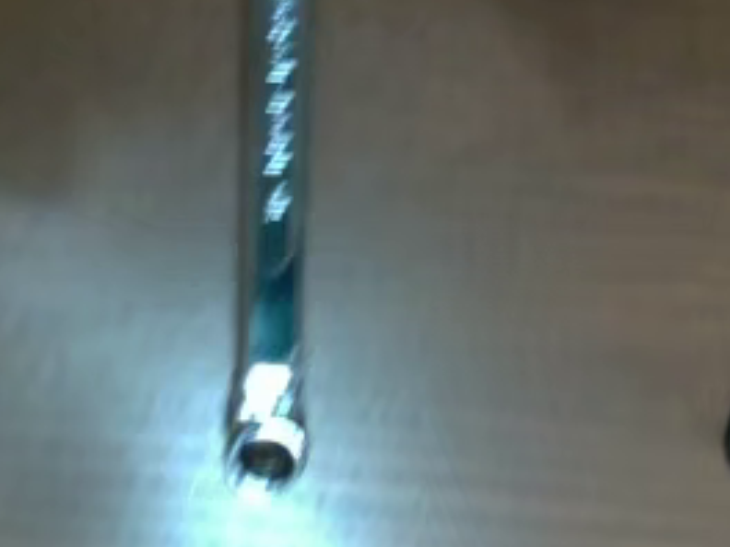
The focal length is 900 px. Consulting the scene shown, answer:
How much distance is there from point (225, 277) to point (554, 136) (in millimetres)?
63

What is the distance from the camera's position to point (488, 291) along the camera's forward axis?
173mm

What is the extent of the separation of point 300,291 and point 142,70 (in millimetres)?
45

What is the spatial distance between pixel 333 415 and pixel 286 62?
69 millimetres

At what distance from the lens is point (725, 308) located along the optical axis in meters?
0.183

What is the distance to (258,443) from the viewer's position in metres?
0.167

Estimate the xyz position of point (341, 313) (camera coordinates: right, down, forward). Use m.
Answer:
(-0.005, 0.008, 0.169)

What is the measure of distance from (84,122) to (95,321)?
0.036 metres

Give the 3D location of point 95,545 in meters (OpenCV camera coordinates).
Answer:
(-0.056, 0.056, 0.176)

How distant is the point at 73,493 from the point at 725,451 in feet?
0.444

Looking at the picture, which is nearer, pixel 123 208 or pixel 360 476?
pixel 123 208

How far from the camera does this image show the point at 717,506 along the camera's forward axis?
199mm

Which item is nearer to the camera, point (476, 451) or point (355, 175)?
point (355, 175)

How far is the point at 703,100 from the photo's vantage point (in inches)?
6.61

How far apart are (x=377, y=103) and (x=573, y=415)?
75 mm

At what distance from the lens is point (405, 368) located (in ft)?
0.574

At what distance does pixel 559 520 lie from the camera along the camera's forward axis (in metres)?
0.193

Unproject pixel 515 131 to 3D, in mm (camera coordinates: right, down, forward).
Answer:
(25, -24, 164)

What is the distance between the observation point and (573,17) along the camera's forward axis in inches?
6.25

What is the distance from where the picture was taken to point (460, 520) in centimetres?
18.9

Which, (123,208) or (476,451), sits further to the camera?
(476,451)
